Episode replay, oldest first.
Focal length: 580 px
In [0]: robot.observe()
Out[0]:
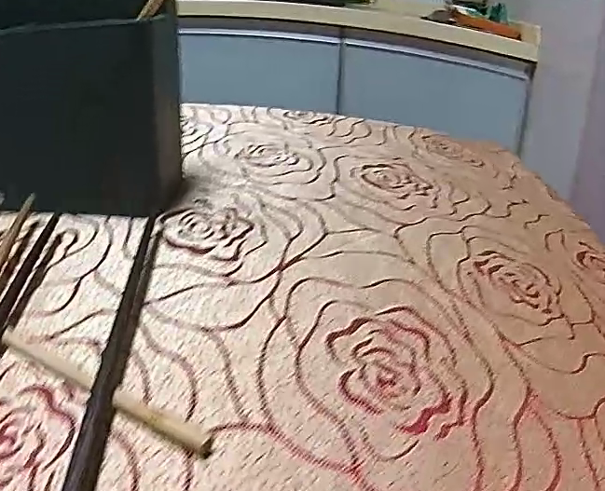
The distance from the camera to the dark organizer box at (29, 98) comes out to 28.6 cm.
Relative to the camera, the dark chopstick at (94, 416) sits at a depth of 16.5 cm.
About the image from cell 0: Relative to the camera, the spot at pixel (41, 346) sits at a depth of 20.1 cm.
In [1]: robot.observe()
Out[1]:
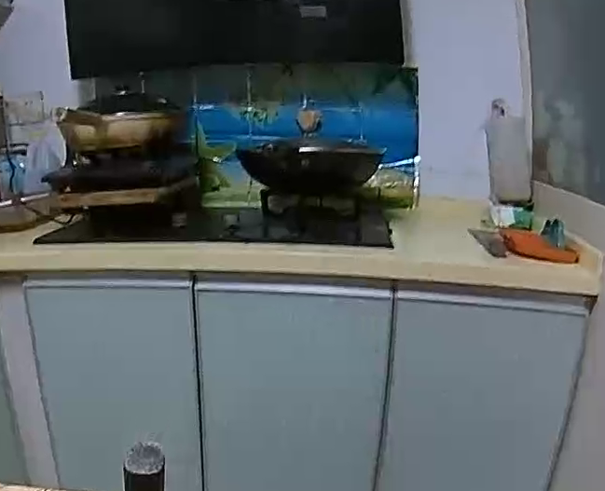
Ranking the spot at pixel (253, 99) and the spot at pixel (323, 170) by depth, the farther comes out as the spot at pixel (253, 99).
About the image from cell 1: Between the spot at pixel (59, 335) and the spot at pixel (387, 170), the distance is 92.4 cm.
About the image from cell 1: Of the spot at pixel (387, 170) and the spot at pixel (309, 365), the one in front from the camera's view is the spot at pixel (309, 365).
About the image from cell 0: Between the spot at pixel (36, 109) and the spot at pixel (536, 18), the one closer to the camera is the spot at pixel (36, 109).
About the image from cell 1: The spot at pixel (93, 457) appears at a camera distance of 115.5 cm.
